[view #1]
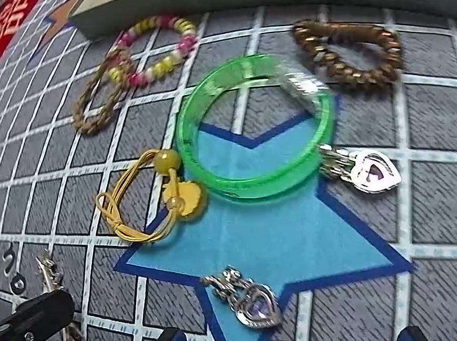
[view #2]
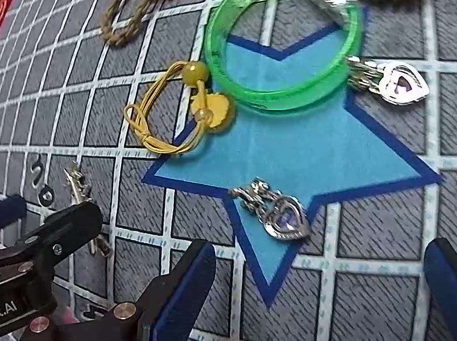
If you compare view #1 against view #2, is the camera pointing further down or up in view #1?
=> up
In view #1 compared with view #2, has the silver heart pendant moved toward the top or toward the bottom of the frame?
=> toward the bottom
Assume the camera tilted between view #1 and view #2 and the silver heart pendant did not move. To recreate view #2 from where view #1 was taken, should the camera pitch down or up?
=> down
